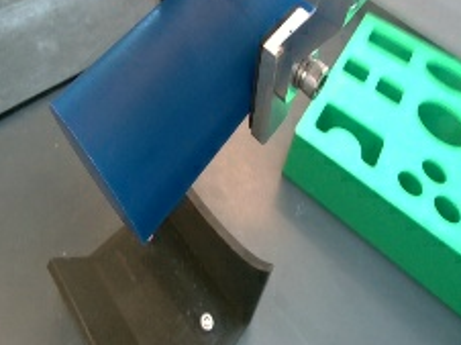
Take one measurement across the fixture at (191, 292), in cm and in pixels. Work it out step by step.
True size ~ 11.8 cm
Endpoints: (90, 344), (258, 259)
Size in the image = sqrt((258 - 90)**2 + (344 - 259)**2) = 188 px
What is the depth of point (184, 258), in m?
0.274
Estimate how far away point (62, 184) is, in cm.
30.9
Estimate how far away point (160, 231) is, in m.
0.286
